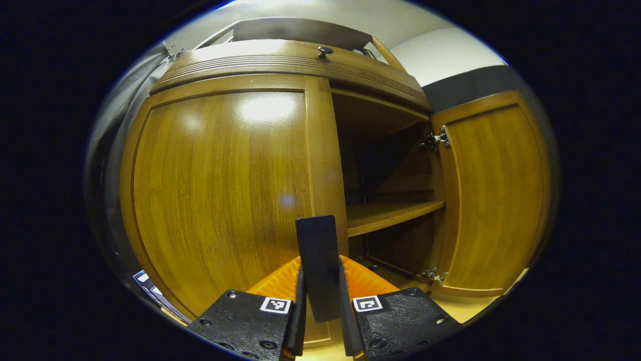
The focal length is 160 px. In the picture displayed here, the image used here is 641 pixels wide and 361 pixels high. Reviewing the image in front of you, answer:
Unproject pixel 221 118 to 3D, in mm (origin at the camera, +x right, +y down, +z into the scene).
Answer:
(-98, -73, 126)

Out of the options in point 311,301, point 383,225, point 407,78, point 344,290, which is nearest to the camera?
point 344,290

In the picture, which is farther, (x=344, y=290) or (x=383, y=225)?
(x=383, y=225)

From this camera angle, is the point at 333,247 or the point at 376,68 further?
the point at 376,68

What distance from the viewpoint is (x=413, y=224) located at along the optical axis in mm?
371

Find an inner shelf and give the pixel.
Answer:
[390,213]

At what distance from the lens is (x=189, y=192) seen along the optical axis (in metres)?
0.111

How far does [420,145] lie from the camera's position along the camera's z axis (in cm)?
30.9

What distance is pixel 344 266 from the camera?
0.384ft

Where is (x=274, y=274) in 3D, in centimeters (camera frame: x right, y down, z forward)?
(-3.5, 8.2, 10.5)

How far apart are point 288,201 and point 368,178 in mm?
434

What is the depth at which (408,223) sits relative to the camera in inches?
15.28

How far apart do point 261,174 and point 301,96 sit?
11.2 centimetres

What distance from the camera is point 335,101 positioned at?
214 mm

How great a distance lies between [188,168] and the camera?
11.2 centimetres

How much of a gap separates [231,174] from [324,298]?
154mm

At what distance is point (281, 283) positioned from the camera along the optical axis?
93 mm

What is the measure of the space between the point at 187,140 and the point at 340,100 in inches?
8.39
